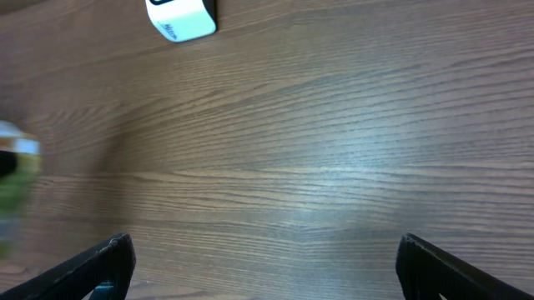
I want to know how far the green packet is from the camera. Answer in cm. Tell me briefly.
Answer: Maybe 26.8 centimetres.
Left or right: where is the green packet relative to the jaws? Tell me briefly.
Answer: My answer: left.
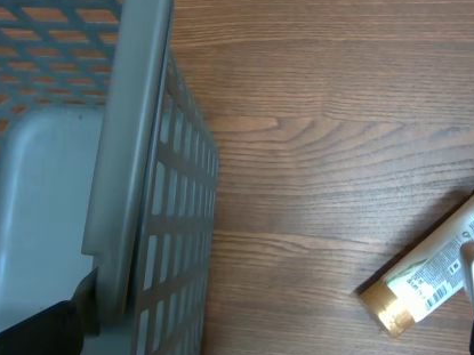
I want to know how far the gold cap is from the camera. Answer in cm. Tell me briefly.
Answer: Maybe 32.4 centimetres.
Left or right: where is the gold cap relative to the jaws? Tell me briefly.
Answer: My answer: right.
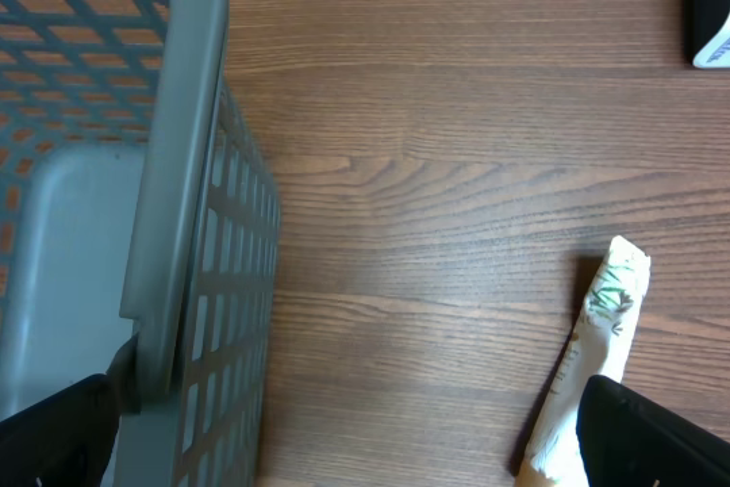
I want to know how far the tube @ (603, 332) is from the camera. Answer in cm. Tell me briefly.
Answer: Maybe 32.4 centimetres.
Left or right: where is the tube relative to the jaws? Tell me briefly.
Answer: My answer: right.
